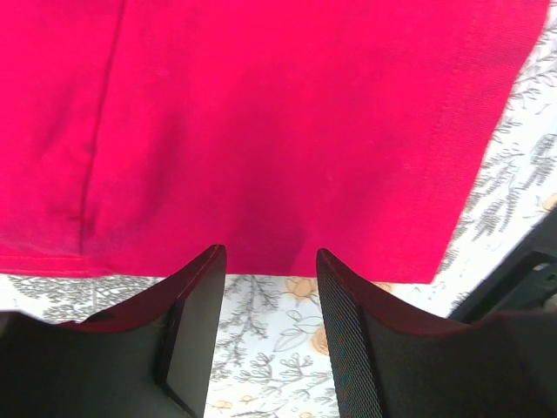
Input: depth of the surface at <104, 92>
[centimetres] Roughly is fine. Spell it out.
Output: Twelve centimetres
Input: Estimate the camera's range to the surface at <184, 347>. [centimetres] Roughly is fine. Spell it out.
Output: Eight centimetres
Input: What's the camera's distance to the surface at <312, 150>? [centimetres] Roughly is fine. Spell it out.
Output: Fourteen centimetres
